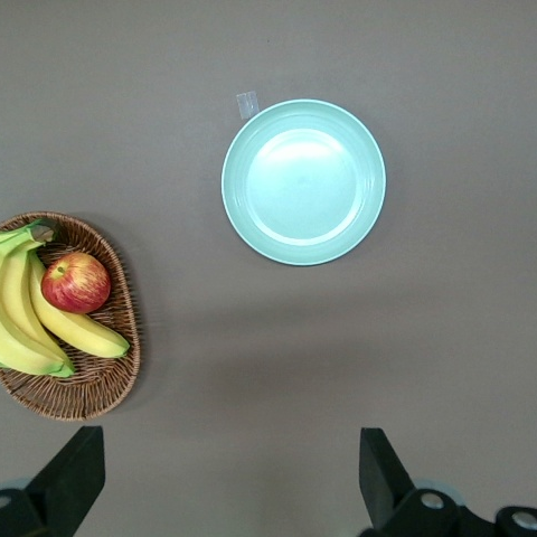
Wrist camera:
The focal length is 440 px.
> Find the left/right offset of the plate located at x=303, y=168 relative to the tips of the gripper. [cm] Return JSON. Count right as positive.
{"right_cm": 6.3}
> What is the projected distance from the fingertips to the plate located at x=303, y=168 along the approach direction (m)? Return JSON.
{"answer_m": 0.392}
